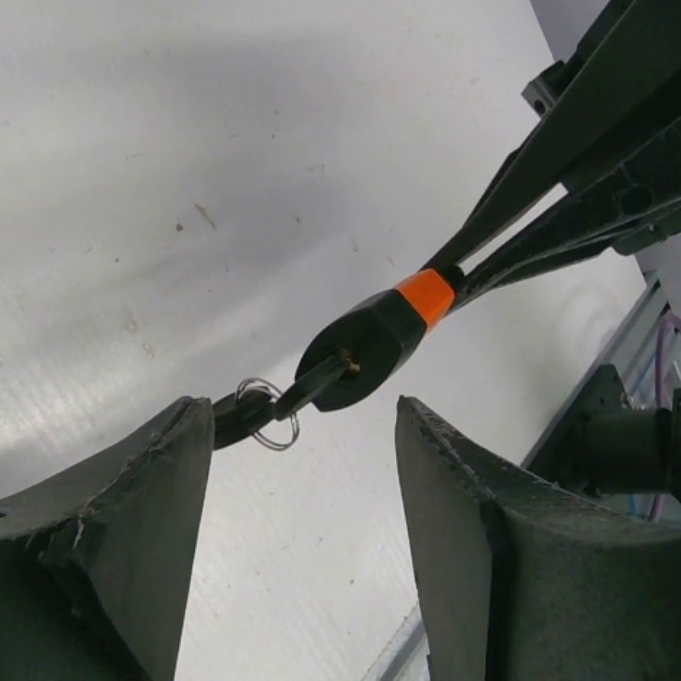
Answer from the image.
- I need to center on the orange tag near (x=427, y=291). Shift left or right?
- To bring the tool in line with the orange tag near (x=427, y=291), nudge it right.
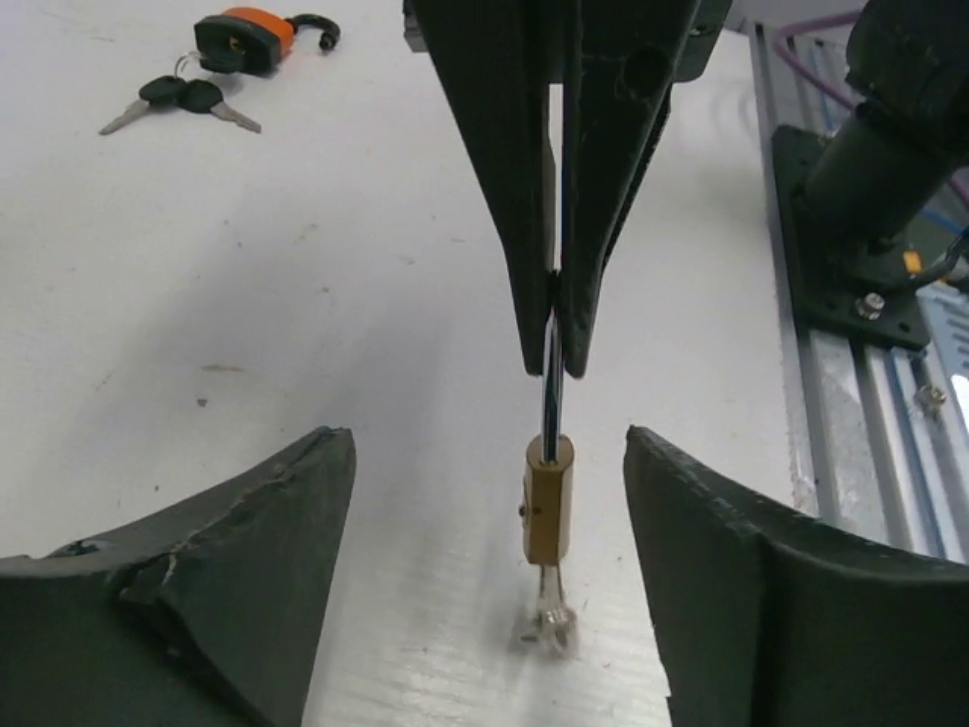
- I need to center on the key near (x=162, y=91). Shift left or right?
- To bring the tool in line with the key near (x=162, y=91), nudge it left.
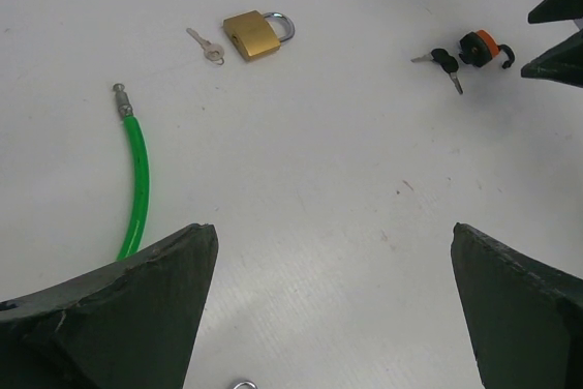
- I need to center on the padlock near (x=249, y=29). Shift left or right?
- To bring the tool in line with the padlock near (x=249, y=29), nudge it left.
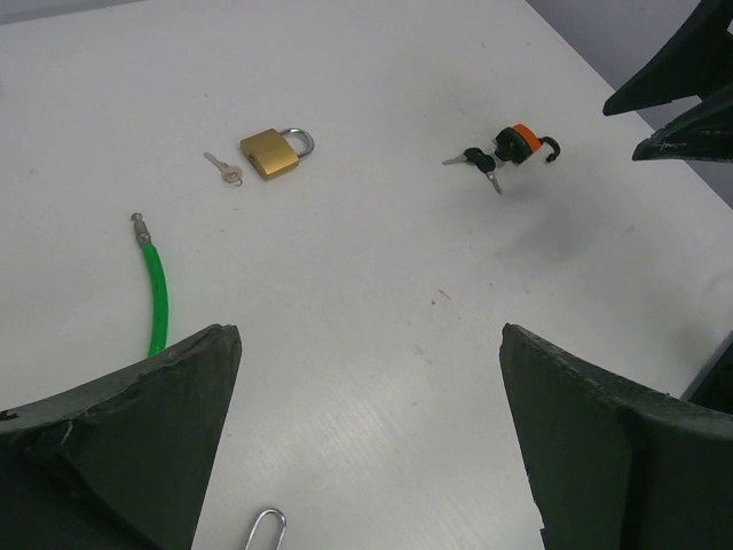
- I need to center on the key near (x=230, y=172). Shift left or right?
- To bring the tool in line with the key near (x=230, y=172), nudge it left.
